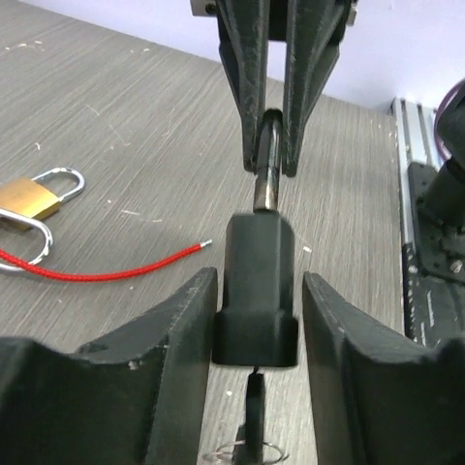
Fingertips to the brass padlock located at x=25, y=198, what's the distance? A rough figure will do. About 27 cm.
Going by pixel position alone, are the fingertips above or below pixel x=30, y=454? Above.
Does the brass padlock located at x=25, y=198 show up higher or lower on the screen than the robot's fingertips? Higher.
